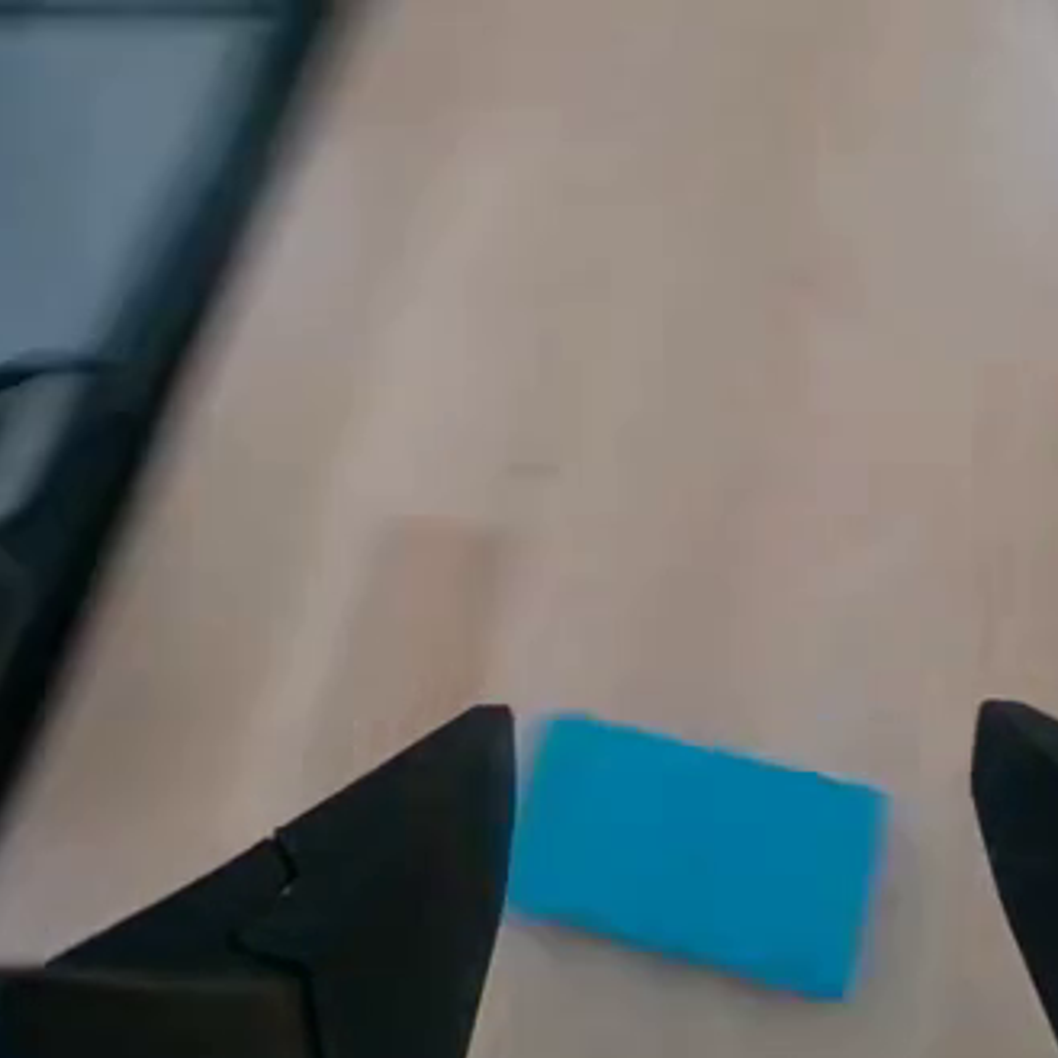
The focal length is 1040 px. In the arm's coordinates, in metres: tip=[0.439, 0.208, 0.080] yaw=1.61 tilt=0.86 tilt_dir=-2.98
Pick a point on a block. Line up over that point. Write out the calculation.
Block: pixel (696, 853)
Where the gripper would land: (785, 891)
Error right in the image: about -0.015 m
Error up in the image: about 0.007 m
Image right, in the arm's axes = (cos(yaw), sin(yaw)) = (cos(1.61), sin(1.61)) = (-0.039, 0.999)
Image up, in the arm's axes = (-sin(yaw), cos(yaw)) = (-0.999, -0.039)
Move = error right * image right + error up * image up = -0.015 * (-0.039, 0.999) + 0.007 * (-0.999, -0.039) = (-0.006, -0.015) m
Target = tip + move = (0.439, 0.208) + (-0.006, -0.015) = (0.433, 0.193) m
Distance to move = sqrt((-0.006)^2 + (-0.015)^2) = 0.016 m
Lined up already (within 0.02 m)? 0.016 < 0.02, so yes
